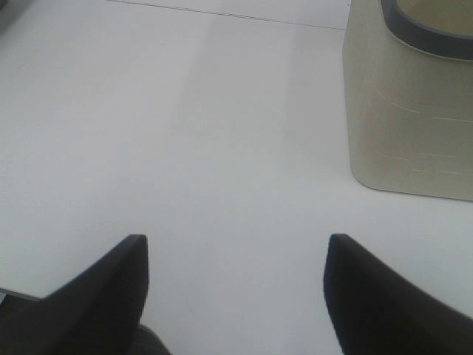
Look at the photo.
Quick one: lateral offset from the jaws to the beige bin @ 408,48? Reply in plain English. The left-right offset of the beige bin @ 408,48 with respect to the end effector is 13.8 centimetres to the right.
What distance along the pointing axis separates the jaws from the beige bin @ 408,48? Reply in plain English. The approach depth from the fingertips to the beige bin @ 408,48 is about 20.1 centimetres.
